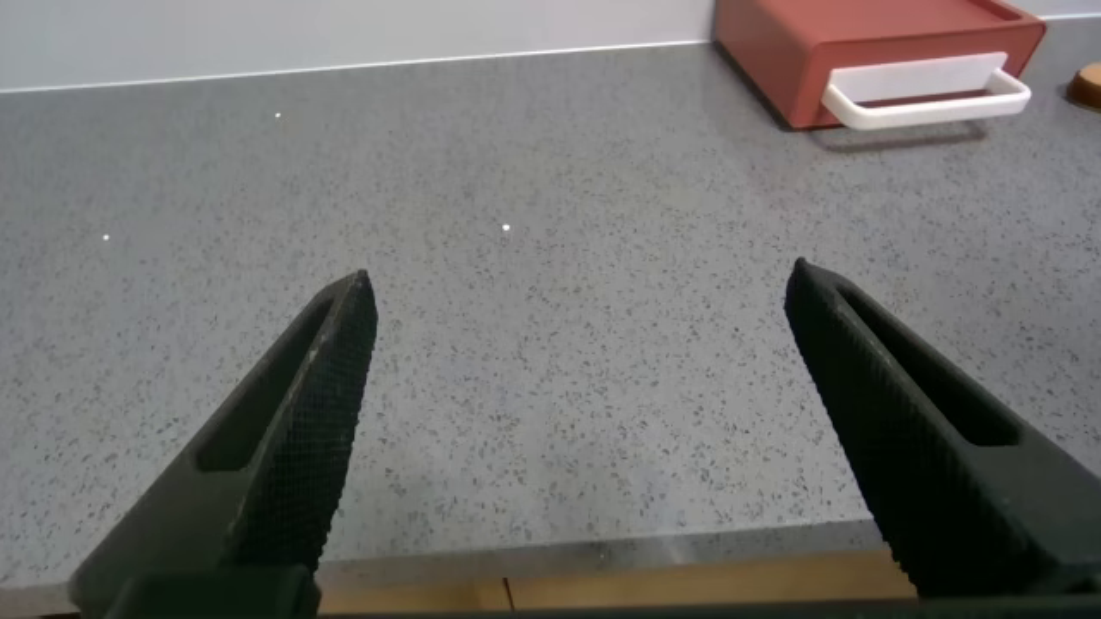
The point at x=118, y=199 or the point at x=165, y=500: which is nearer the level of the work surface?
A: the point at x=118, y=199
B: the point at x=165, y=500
A
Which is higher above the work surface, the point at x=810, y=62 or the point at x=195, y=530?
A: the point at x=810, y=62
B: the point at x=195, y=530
B
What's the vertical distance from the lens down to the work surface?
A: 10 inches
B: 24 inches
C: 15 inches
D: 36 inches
A
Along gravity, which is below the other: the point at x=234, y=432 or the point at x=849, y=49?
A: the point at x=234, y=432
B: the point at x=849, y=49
B
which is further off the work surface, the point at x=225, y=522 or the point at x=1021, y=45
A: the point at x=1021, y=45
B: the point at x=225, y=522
B
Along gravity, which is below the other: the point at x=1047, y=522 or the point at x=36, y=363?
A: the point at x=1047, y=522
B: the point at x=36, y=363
B
